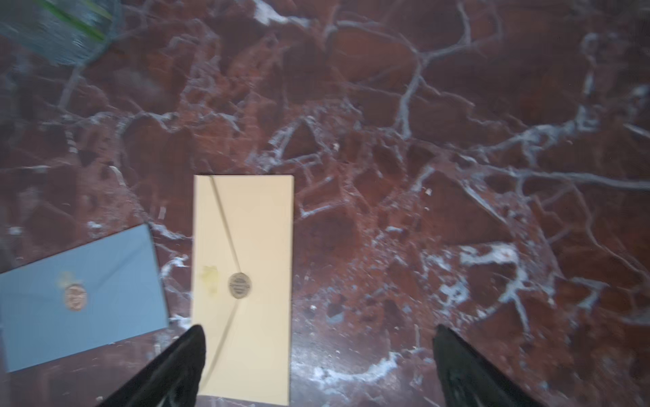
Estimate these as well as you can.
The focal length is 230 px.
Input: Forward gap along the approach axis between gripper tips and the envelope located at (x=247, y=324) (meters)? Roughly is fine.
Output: 0.10m
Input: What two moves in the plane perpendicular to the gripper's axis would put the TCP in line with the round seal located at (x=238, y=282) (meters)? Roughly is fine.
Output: left 0.09m, then down 0.09m
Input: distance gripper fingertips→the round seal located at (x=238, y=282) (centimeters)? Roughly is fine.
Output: 18cm
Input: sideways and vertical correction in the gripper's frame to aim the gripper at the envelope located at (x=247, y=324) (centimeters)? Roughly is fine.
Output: left 8cm, then down 13cm
